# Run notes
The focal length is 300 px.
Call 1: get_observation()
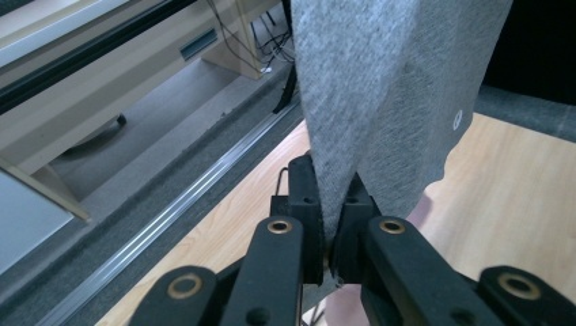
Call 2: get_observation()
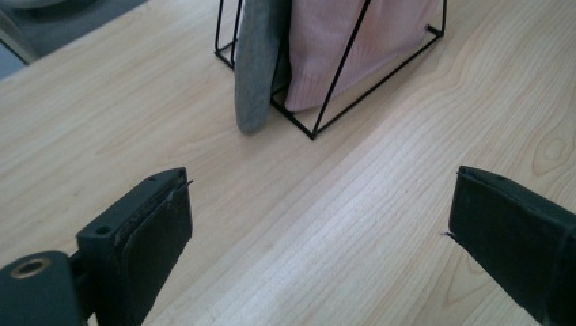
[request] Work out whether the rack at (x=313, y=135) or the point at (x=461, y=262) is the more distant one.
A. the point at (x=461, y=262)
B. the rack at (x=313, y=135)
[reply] B
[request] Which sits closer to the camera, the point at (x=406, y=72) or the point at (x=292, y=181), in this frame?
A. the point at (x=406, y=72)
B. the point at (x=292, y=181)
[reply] B
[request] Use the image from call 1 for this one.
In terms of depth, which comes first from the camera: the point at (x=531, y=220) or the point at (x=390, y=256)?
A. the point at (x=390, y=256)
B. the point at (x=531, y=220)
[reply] A
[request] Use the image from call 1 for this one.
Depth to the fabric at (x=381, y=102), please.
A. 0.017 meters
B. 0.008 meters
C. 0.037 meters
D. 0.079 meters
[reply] D
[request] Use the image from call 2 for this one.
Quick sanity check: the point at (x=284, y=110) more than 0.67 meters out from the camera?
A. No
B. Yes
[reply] A
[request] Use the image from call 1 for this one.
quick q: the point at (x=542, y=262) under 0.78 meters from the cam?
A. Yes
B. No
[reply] A
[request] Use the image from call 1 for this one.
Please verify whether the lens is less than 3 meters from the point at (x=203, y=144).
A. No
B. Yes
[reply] B
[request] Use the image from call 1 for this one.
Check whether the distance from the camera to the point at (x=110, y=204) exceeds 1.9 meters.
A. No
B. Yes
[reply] A
